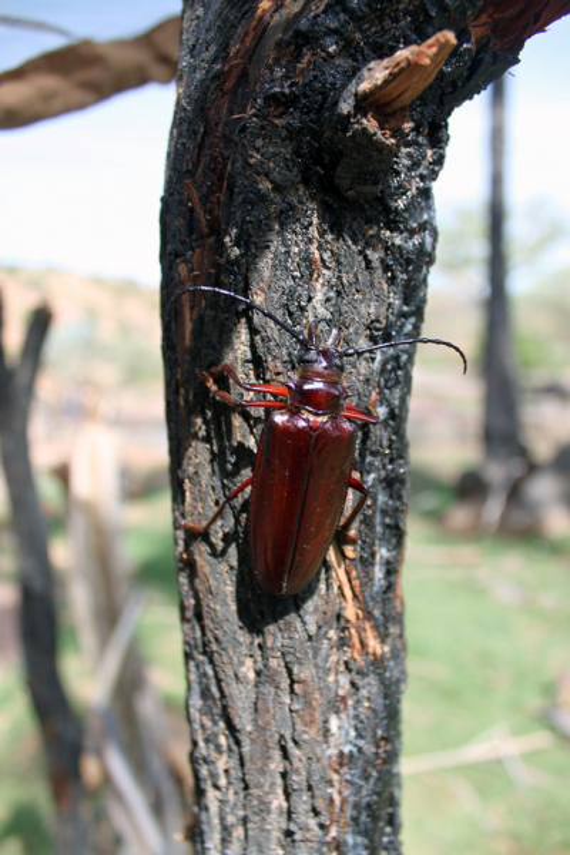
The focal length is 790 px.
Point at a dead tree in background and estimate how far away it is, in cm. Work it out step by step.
Pixel: (499, 319)
Edge pixels: (496, 80), (502, 473)
Apparent span = √((502 − 496)² + (473 − 80)²) = 393 px
Physical span ≈ 245.7 cm
Depth = focal length × physical span ÷ apparent span = 790 × 245.7 ÷ 393 = 493.9 cm
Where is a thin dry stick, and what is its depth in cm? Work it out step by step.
Pixel: (476, 753)
Edge pixels: (401, 768), (552, 738)
Apparent span = √((552 − 401)² + (768 − 738)²) = 154 px
Physical span ≈ 46.8 cm
Depth = focal length × physical span ÷ apparent span = 790 × 46.8 ÷ 154 = 240.1 cm
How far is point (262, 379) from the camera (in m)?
0.994
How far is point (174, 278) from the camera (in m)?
1.000
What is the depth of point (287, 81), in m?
0.893
